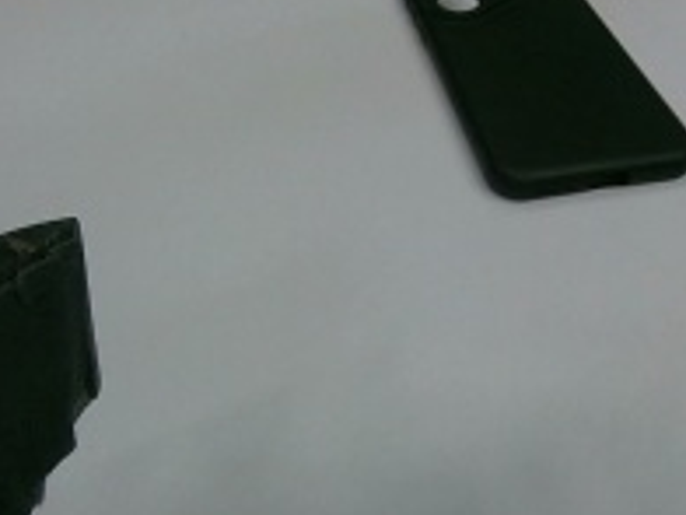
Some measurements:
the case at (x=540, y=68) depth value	29 cm
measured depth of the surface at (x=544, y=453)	19 cm
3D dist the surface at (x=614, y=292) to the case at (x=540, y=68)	11 cm
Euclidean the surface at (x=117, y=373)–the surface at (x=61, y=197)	8 cm
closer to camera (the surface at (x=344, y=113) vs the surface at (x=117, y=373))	the surface at (x=117, y=373)
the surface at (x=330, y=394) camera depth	21 cm
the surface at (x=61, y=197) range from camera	27 cm
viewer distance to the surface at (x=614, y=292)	23 cm
